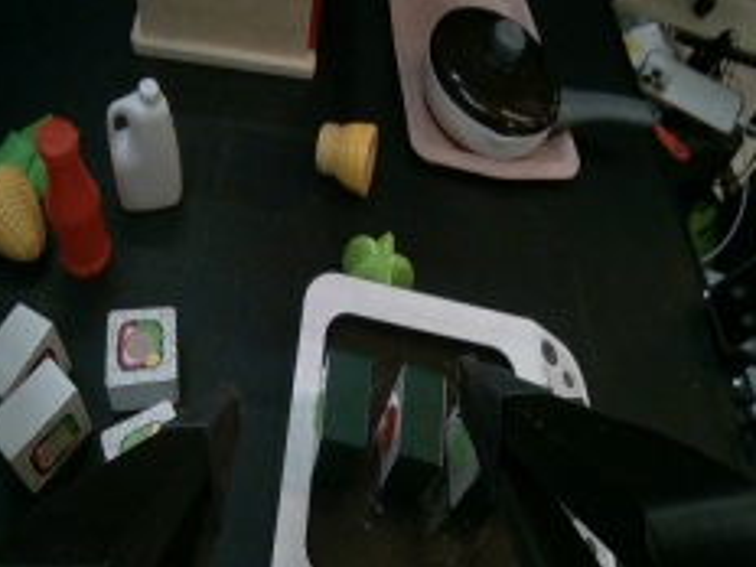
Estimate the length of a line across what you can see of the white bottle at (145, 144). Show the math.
Physical size ≈ 3.7 cm
Opposite edges: (112, 150), (177, 140)
Size in pixels = √((177 − 112)² + (150 − 140)²) = 66 px
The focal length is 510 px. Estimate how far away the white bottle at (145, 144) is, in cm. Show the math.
Depth = focal length × physical size / size in pixels = 510 × 3.7 / 66 = 28.6 cm
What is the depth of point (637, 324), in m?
0.36
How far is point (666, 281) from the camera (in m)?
0.39
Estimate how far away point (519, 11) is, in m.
0.52
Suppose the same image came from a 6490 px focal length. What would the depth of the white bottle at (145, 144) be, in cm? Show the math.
Depth = focal length × physical size / size in pixels = 6490 × 3.7 / 66 = 363.8 cm
